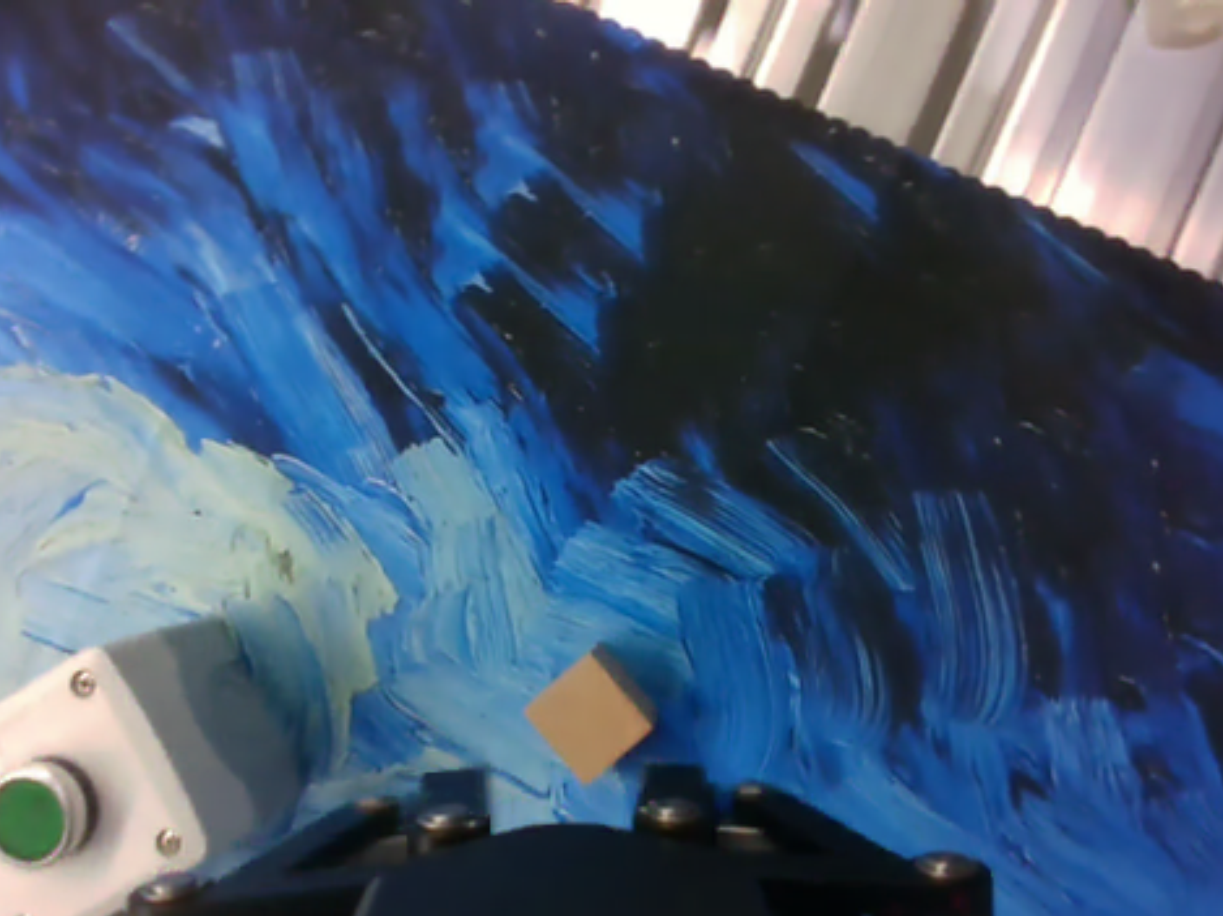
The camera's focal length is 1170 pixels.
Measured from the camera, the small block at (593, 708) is 36.4 centimetres away.
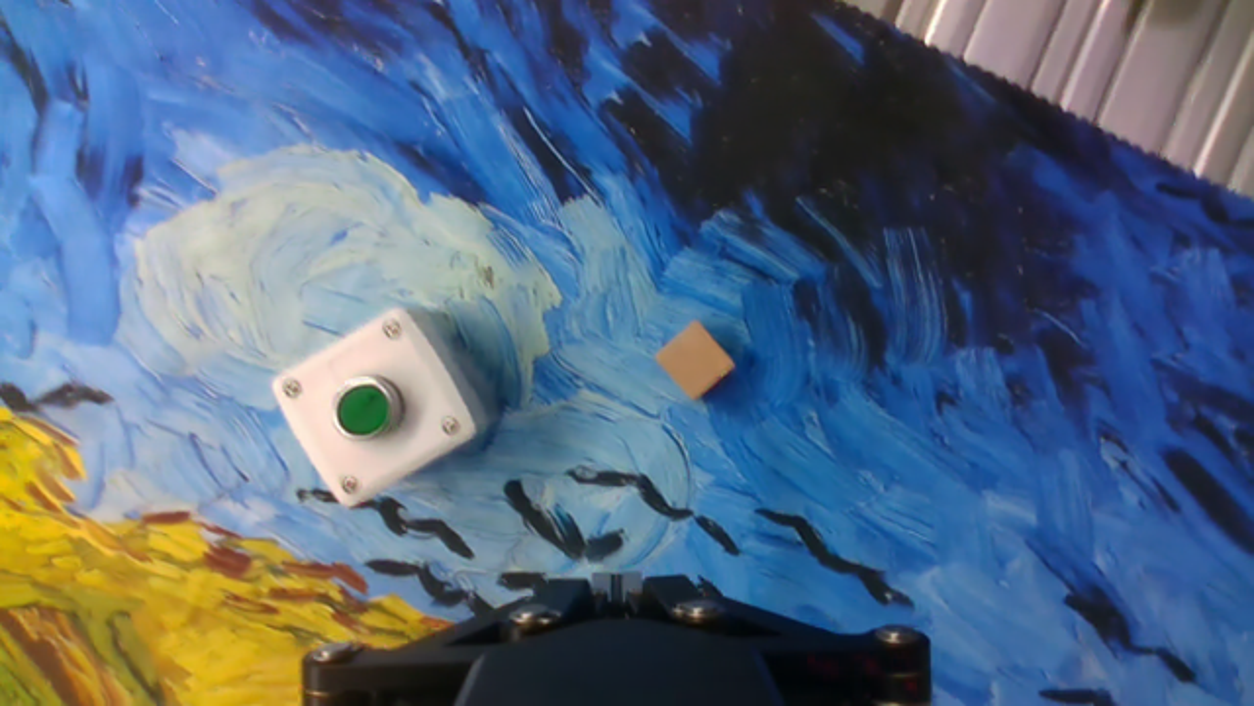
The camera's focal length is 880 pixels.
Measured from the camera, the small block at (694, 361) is 44.7 centimetres away.
